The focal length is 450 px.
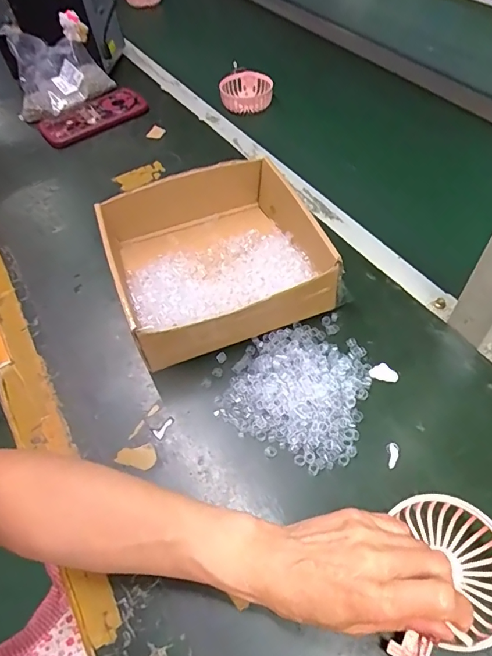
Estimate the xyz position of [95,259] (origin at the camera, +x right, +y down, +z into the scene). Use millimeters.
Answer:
(-179, -81, 531)

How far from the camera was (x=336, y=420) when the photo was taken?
0.38 meters

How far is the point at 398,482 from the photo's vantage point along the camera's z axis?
361mm

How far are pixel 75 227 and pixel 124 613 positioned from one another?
0.44 metres

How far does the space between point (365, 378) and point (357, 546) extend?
166mm

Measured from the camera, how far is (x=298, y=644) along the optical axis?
0.30m

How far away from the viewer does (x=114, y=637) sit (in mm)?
310

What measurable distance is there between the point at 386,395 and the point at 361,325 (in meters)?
0.08

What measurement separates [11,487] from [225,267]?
29.8 centimetres

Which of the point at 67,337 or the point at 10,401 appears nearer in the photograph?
the point at 10,401

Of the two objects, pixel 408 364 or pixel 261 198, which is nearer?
pixel 408 364

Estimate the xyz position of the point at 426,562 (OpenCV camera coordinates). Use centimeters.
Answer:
(11.1, 14.4, 27.4)

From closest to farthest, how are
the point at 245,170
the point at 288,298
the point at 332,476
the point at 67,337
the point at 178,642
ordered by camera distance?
the point at 178,642, the point at 332,476, the point at 288,298, the point at 67,337, the point at 245,170

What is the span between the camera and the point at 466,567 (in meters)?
0.31

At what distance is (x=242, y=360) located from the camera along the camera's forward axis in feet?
1.41

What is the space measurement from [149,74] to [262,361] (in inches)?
25.46

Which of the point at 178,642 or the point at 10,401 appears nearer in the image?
the point at 178,642

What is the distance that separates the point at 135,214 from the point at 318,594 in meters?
0.42

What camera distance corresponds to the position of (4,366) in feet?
1.47

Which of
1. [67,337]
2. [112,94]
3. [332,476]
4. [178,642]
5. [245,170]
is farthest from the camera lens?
[112,94]

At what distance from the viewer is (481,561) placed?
1.032ft

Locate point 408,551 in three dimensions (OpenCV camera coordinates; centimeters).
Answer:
(10.2, 14.0, 28.0)

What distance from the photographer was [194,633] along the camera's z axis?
0.31 meters
